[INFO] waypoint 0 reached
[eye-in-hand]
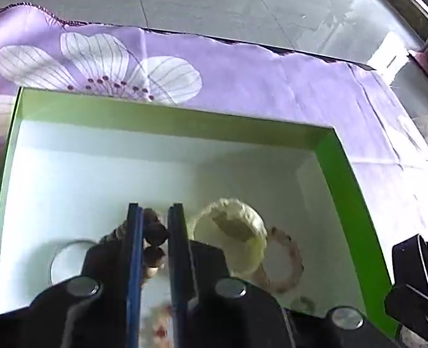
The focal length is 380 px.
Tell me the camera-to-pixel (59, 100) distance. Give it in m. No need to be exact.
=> Approx. 0.25 m
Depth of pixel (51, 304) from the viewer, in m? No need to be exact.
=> Approx. 0.07 m
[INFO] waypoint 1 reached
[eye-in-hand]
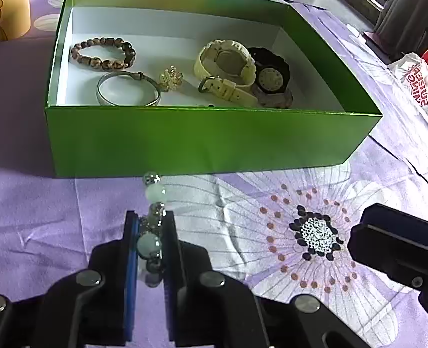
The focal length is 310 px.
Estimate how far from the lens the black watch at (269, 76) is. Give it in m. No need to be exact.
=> Approx. 0.32 m
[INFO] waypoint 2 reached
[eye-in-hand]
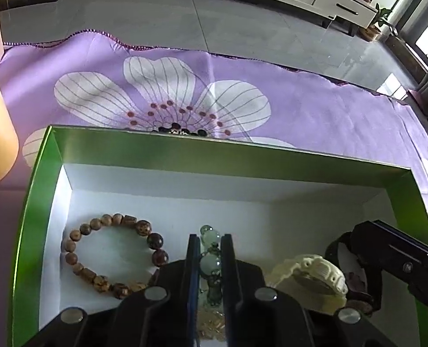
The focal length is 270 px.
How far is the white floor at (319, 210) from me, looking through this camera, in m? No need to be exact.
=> Approx. 0.23 m
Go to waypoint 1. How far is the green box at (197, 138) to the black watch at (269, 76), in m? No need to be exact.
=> Approx. 0.16 m
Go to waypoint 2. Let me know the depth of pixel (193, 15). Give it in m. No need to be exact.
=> Approx. 1.23 m
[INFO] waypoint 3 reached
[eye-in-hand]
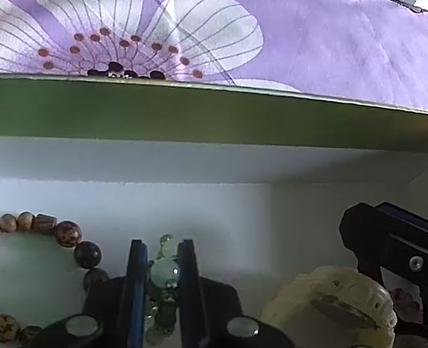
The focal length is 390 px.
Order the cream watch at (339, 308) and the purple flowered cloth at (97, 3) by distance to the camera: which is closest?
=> The cream watch
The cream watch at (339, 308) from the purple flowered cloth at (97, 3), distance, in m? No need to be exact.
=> Approx. 0.22 m
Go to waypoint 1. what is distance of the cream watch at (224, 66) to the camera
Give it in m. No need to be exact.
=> Approx. 0.32 m
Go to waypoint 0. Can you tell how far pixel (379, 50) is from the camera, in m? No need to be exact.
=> Approx. 1.86 m
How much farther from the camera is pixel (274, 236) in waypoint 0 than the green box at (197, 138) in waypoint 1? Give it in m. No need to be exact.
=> 0.13 m
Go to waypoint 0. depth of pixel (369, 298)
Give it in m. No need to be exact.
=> Approx. 0.28 m
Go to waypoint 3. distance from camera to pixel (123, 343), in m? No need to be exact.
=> Approx. 0.08 m
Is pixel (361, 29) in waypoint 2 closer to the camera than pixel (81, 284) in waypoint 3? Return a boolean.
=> False
